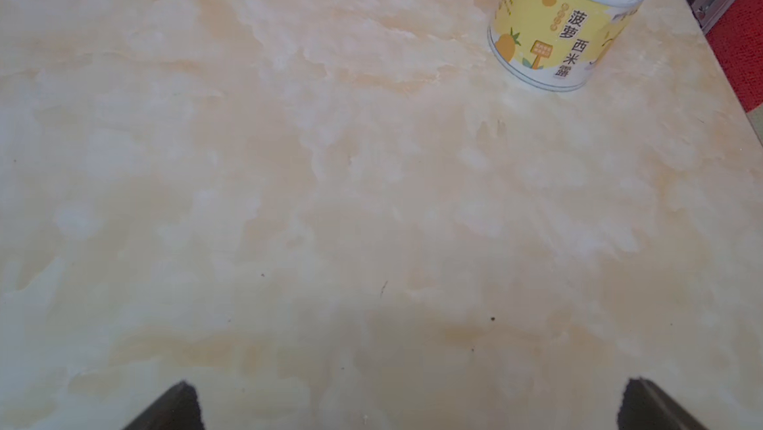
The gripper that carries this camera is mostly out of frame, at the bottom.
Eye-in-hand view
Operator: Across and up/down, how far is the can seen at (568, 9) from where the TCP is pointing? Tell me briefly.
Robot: Approximately 8.9 centimeters right and 4.5 centimeters up.
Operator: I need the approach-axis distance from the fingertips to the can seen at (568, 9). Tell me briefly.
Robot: About 18.6 centimeters along the axis.
